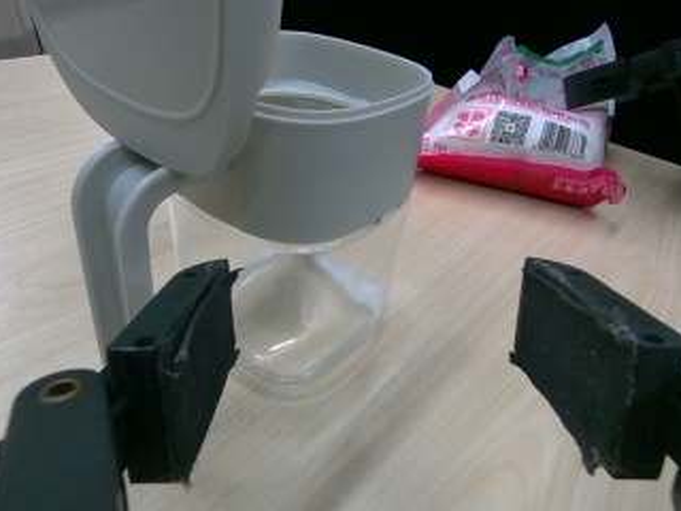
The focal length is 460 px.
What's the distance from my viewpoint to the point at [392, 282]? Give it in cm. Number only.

22.4

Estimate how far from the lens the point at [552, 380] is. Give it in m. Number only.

0.090

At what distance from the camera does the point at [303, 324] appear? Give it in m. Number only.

0.195

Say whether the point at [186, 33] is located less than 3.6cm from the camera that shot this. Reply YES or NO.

NO

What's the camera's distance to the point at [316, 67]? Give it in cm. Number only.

16.8

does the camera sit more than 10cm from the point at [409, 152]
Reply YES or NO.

YES

